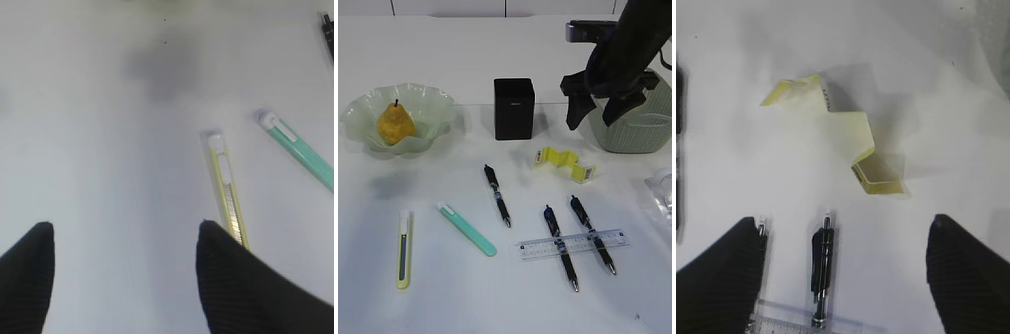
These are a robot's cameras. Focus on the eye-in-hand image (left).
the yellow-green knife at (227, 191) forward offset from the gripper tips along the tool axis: 19.6 centimeters
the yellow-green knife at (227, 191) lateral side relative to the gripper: right
